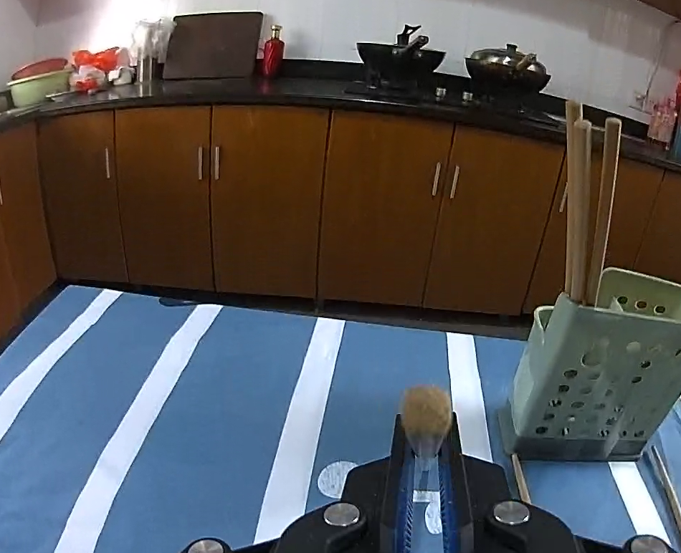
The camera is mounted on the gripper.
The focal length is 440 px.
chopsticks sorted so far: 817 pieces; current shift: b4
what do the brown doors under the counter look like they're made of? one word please wood
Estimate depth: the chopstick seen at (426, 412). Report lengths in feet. 0.3 feet.
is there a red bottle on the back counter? yes, there's one there
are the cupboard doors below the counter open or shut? the cupboard doors are all shut.
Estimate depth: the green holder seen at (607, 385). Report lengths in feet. 0.8 feet.
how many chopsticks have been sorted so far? 817 pieces have been sorted so far.
